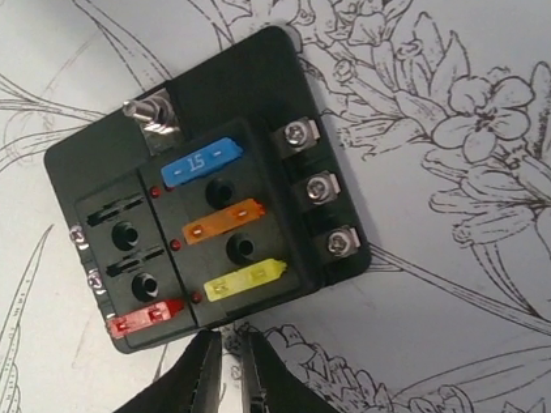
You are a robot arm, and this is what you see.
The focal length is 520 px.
Query: Give the along-axis distance from the fingertip plane to the fuse box seen at x=205, y=203. In centimeters, please. Number only.
Result: 1.7
Query: fingertips to the blue fuse seen at x=221, y=153 under 4 cm?
Result: Nope
Query: gripper has to go right for the red fuse seen at x=159, y=311?
Result: Nope
Query: Tell me the distance from the viewpoint to the red fuse seen at x=159, y=311. In centimeters, please. Number only.
Result: 13.5
